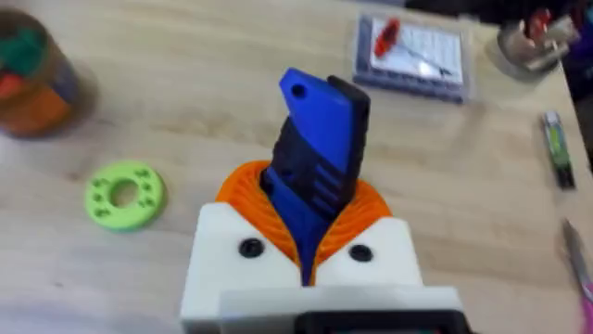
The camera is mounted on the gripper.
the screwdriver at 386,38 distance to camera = 57.0 centimeters
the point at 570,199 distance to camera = 52.8 centimeters
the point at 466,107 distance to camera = 58.5 centimeters
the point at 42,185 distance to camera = 44.1 centimeters
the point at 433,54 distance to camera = 57.5 centimeters
